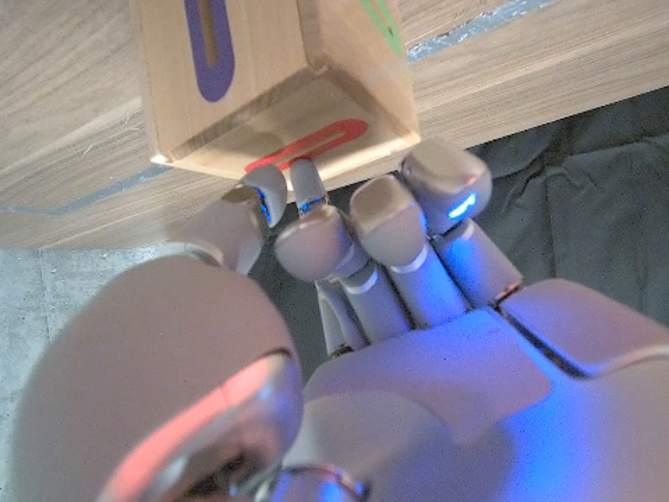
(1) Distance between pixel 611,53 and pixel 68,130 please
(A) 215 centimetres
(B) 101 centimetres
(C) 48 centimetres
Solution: C
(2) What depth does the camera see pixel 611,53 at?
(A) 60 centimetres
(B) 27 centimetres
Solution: B
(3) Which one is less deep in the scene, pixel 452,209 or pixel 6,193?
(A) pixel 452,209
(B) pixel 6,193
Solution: A
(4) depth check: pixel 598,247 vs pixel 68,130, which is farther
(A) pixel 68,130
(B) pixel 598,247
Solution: B
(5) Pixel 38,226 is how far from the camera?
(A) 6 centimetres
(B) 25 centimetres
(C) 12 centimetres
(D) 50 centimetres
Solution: D
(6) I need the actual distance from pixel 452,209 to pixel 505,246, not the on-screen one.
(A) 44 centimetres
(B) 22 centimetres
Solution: A
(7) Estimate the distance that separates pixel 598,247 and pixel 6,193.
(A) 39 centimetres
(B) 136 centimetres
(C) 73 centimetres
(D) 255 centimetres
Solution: C
